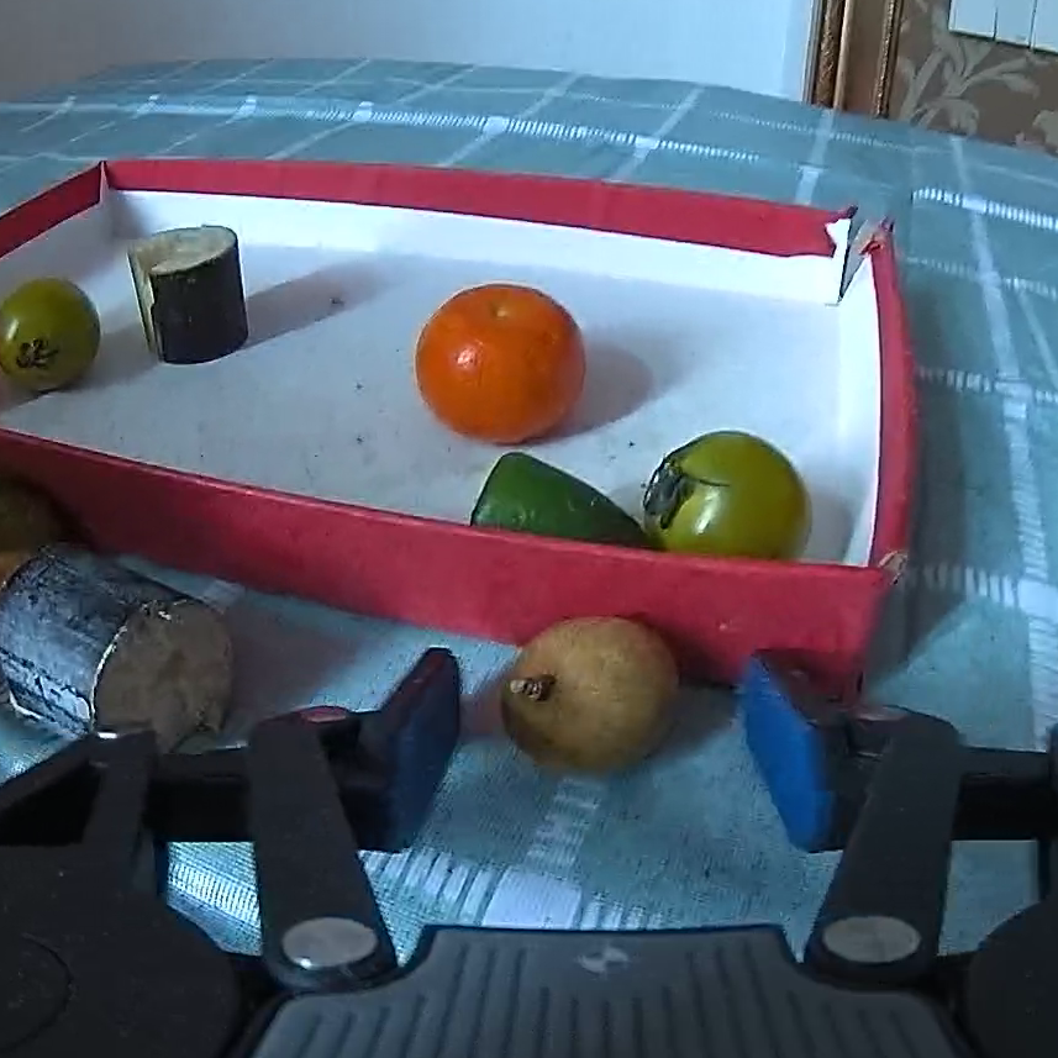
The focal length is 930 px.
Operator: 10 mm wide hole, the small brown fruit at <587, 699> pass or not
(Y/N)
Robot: N
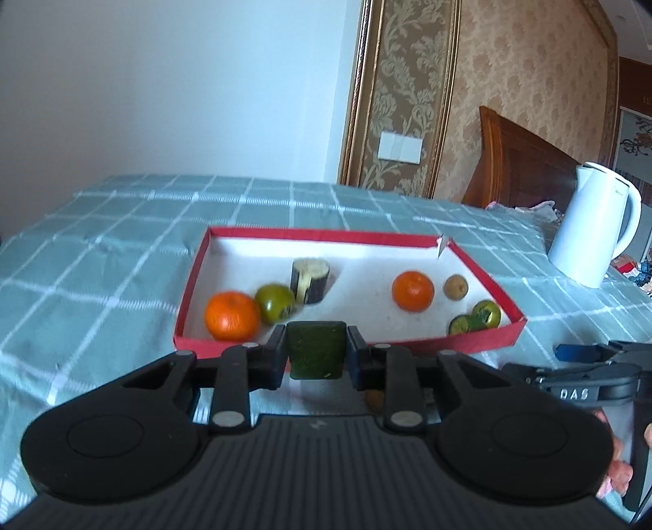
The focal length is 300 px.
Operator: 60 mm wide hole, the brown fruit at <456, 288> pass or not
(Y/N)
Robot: Y
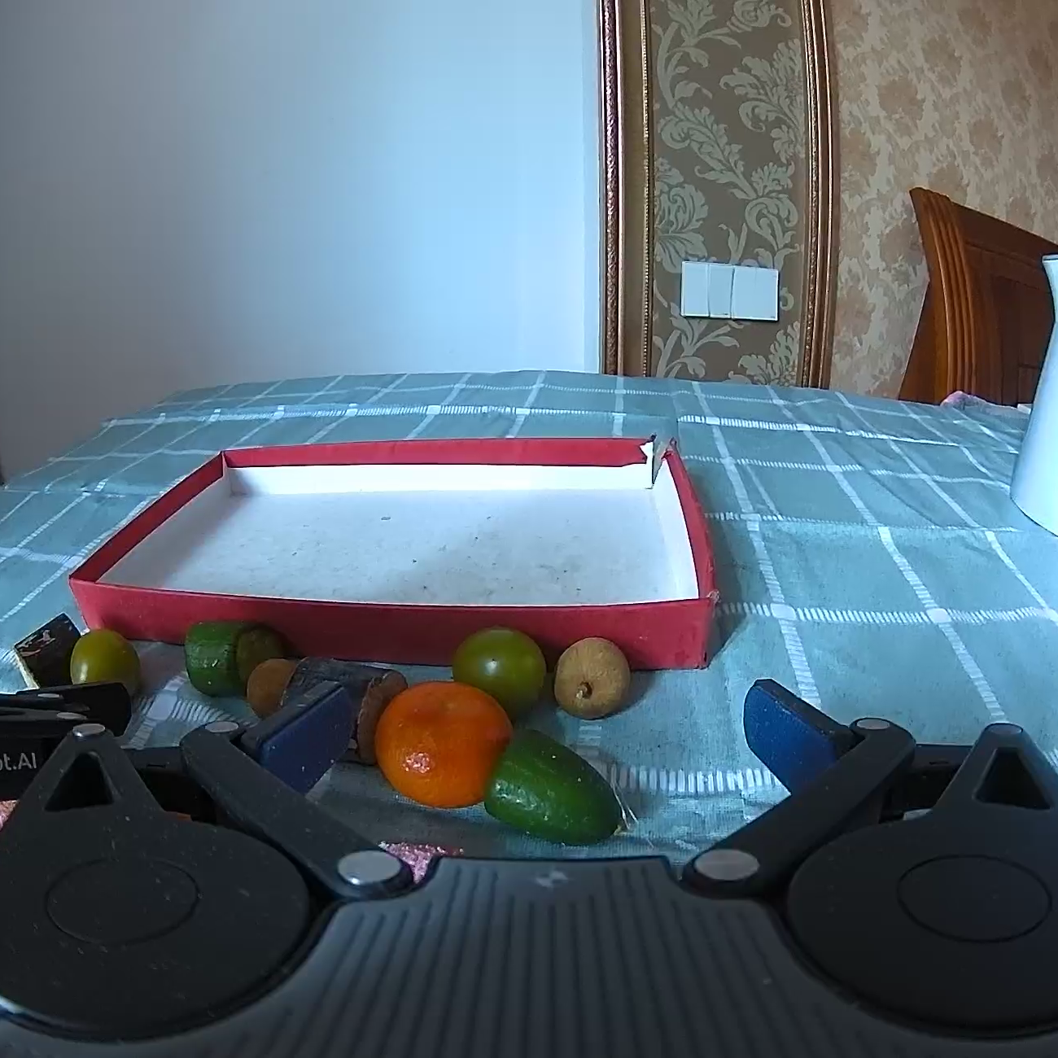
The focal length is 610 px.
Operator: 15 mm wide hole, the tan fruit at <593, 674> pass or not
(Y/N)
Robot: N
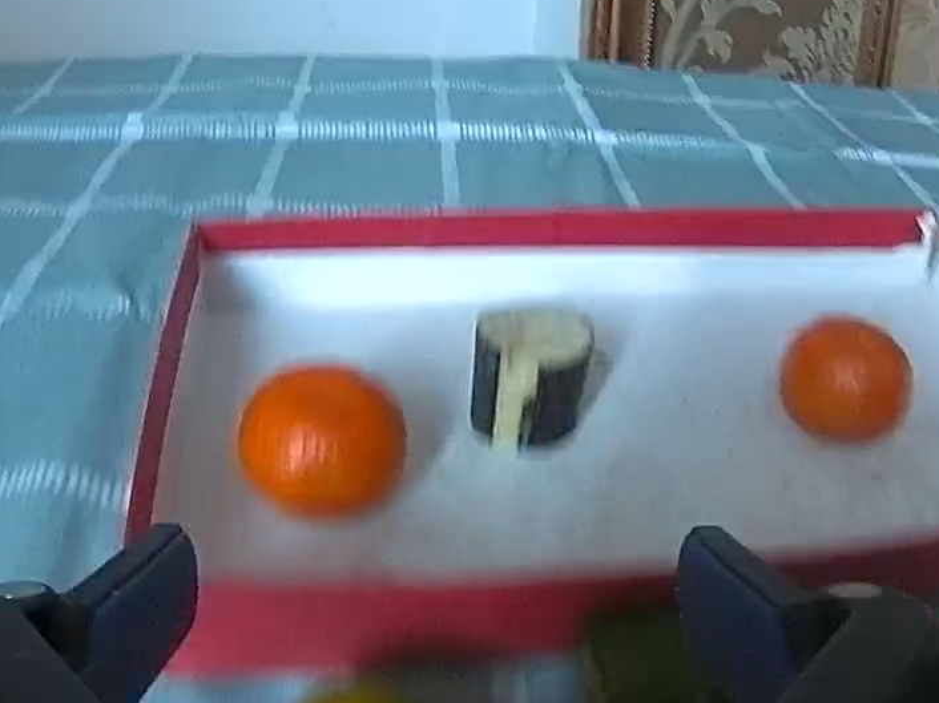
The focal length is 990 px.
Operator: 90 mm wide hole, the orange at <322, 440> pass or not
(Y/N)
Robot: Y
